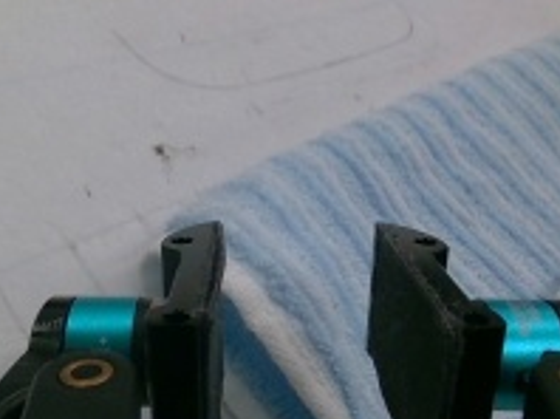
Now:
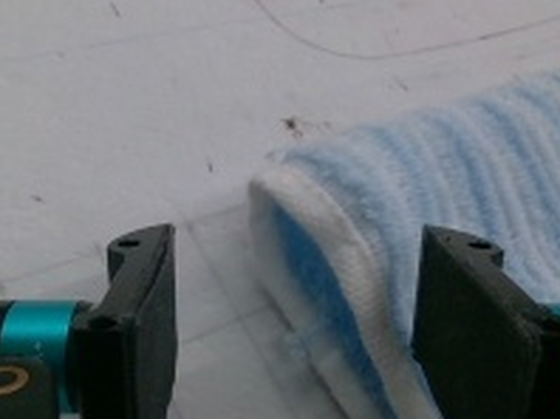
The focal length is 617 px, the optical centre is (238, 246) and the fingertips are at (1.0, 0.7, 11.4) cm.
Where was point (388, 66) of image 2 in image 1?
[245, 94]
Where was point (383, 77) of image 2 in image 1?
[240, 104]
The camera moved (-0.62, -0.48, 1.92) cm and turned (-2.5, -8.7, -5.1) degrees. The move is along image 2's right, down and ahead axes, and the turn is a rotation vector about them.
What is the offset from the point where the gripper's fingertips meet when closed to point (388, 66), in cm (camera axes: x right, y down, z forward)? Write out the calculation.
Match in image 1: (245, 94)
Lens distortion: small
With the camera's turn undone = (245, 94) rotated by (2.5, 8.7, 5.1) degrees = (355, 68)
Disparity in x = 355 - 388 = -33 px
Pixels from centre = 355 - 238 = 117 px
Depth = (focal length * move right - pixels from centre * move ahead) / disparity = (617 * (-0.62) - 117 * 1.92) / (-33) = (-382.54 - 224.64) / (-33) = -607.18 / (-33) = 18.4 cm
Right of the camera = (x - centre x) * depth / focal length = (388 - 238) * 18.4 / 617 = 4.5 cm
Down from the camera = (y - centre y) * depth / focal length = (66 - 246) * 18.4 / 617 = -5.4 cm
From the fingertips = (right, down, depth) - fingertips = (4.5, -5.4, 18.4) - (1.0, 0.7, 11.4) = (3.5, -6.1, 7.0) cm
Between the fingers? no
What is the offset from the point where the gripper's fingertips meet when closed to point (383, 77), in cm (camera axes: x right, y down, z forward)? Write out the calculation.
Match in image 1: (240, 104)
Lens distortion: small
With the camera's turn undone = (240, 104) rotated by (2.5, 8.7, 5.1) degrees = (349, 78)
Disparity in x = 349 - 383 = -34 px
Pixels from centre = 349 - 238 = 111 px
Depth = (focal length * move right - pixels from centre * move ahead) / disparity = (617 * (-0.62) - 111 * 1.92) / (-34) = (-382.54 - 213.12) / (-34) = -595.66 / (-34) = 17.5 cm
Right of the camera = (x - centre x) * depth / focal length = (383 - 238) * 17.5 / 617 = 4.1 cm
Down from the camera = (y - centre y) * depth / focal length = (77 - 246) * 17.5 / 617 = -4.8 cm
From the fingertips = (right, down, depth) - fingertips = (4.1, -4.8, 17.5) - (1.0, 0.7, 11.4) = (3.1, -5.5, 6.1) cm
Between the fingers? no
